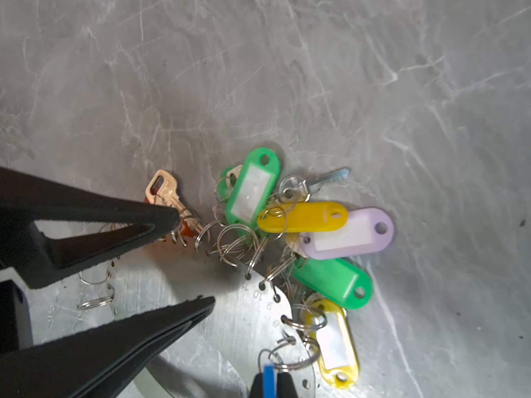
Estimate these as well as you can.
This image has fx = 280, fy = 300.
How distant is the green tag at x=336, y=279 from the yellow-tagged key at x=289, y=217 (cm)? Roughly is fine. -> 4 cm.
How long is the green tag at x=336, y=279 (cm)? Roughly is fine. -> 4 cm.
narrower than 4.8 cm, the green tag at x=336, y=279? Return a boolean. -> True
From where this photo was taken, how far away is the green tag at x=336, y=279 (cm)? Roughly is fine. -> 15 cm.
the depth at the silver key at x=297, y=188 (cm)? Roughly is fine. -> 16 cm.
